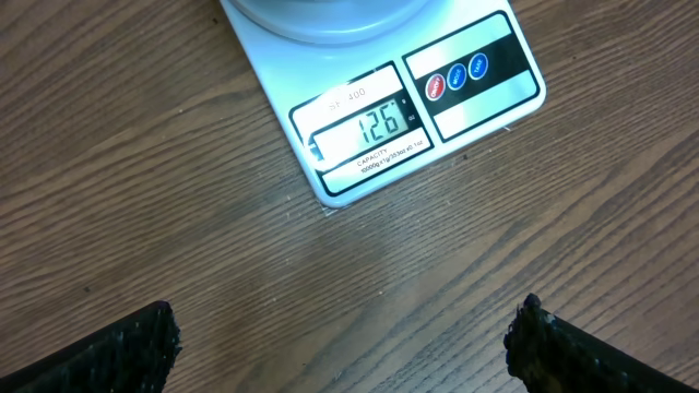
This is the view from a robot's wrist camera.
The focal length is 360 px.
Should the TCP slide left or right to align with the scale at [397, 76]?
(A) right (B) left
A
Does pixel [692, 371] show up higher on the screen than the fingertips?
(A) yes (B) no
B
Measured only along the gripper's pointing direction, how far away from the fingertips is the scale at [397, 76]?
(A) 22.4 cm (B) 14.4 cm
B
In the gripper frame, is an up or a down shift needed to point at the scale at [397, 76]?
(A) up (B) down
A
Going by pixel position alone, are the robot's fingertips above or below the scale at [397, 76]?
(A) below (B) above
A
